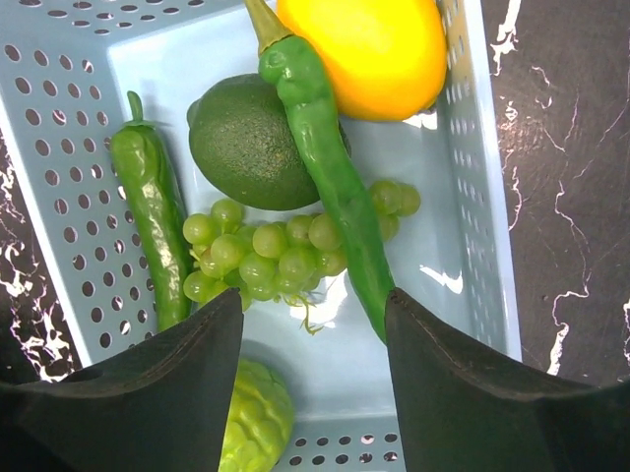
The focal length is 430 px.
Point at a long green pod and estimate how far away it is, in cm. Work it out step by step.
Position in the image: (138, 149)
Endpoints: (132, 215), (181, 201)
Apparent size = sqrt((181 - 132)^2 + (215 - 201)^2) = 51 px
True size ≈ 2.9 cm
Depth = focal length * true size / apparent size = 430 * 2.9 / 51 = 24.5 cm
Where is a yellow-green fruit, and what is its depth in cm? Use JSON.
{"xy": [260, 415], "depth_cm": 23.4}
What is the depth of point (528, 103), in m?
0.23
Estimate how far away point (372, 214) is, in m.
0.20
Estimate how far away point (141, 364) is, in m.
0.08
